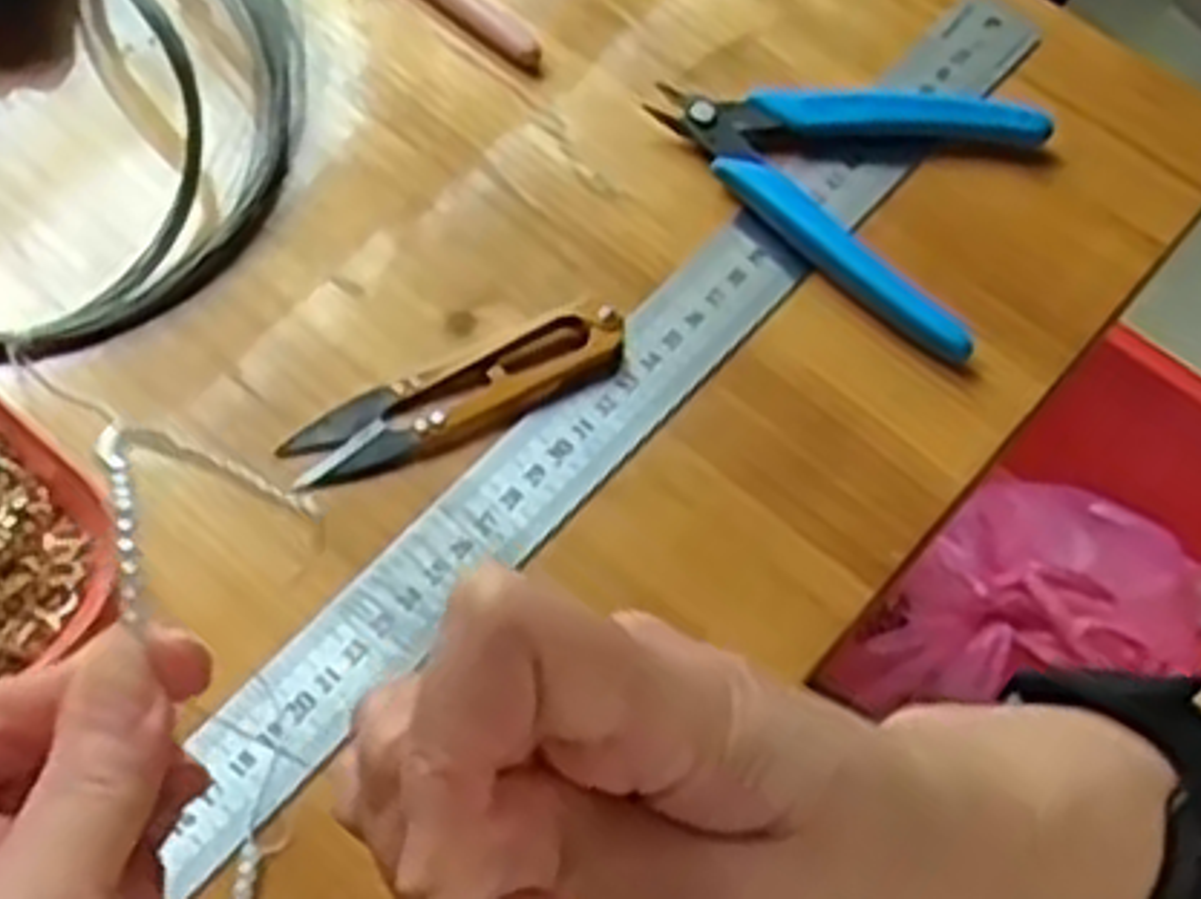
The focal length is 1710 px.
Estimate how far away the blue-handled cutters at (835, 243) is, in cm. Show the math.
Edges: (651, 116), (1050, 116)
True size ≈ 12.3 cm
Size in the image = 1050 − 651 = 399 px
Depth = focal length × true size ÷ size in the image = 1710 × 12.3 ÷ 399 = 52.7 cm
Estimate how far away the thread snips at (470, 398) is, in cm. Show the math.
Edges: (276, 456), (618, 310)
True size ≈ 10.4 cm
Size in the image = √((618 − 276)² + (456 − 310)²) = 372 px
Depth = focal length × true size ÷ size in the image = 1710 × 10.4 ÷ 372 = 47.8 cm
